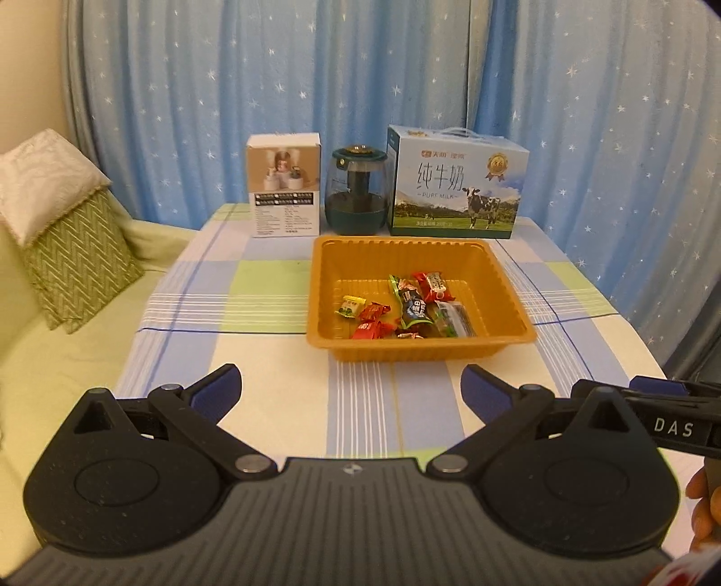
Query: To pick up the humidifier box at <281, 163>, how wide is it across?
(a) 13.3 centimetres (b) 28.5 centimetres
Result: a
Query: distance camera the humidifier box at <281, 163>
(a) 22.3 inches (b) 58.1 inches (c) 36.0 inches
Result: a
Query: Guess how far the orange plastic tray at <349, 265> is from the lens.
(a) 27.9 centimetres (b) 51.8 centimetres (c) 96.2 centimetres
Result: b
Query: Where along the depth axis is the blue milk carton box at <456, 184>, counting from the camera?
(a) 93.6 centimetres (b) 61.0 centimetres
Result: b
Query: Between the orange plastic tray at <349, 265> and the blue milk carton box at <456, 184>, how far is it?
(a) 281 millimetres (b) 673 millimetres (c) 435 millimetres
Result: a
